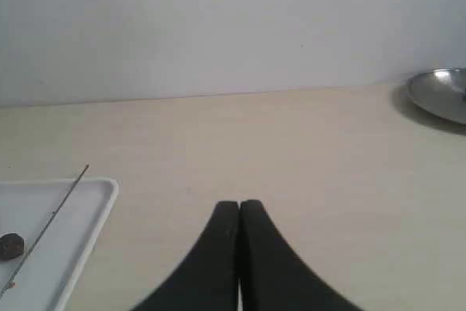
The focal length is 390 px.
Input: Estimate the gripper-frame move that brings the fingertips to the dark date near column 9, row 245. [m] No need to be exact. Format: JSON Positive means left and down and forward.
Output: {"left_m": 0.21, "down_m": 0.16, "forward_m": 0.20}
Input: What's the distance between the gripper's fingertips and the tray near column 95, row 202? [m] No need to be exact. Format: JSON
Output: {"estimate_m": 0.36}
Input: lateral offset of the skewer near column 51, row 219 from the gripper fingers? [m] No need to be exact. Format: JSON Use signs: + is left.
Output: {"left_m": 0.19}
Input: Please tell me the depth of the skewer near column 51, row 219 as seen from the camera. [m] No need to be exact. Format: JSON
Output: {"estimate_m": 0.42}
